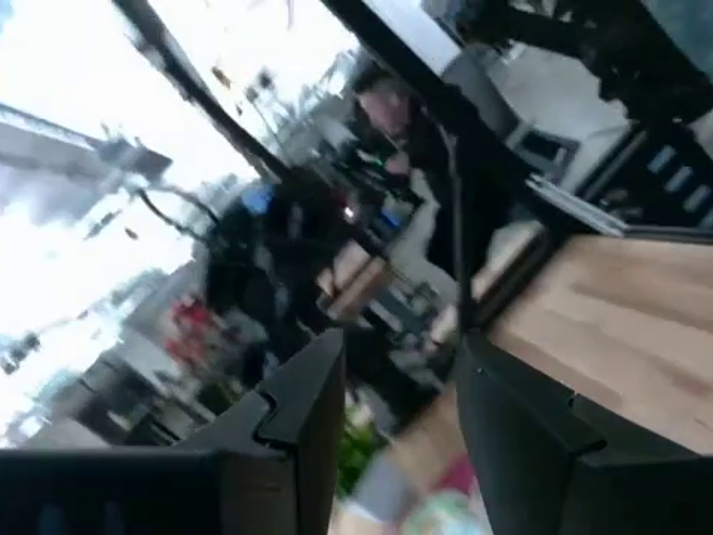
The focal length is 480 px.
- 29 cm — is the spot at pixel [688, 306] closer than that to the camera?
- Nope
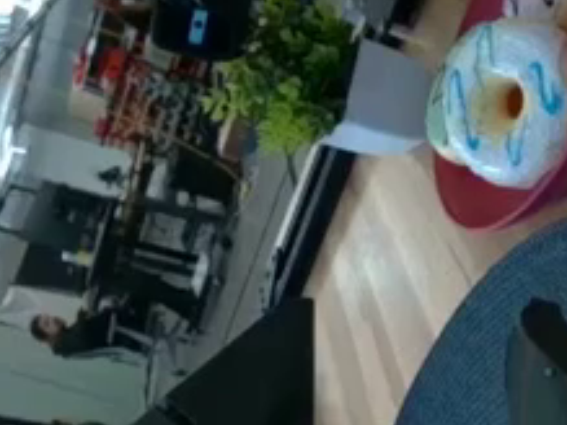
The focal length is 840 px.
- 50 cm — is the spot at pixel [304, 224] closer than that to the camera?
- Nope
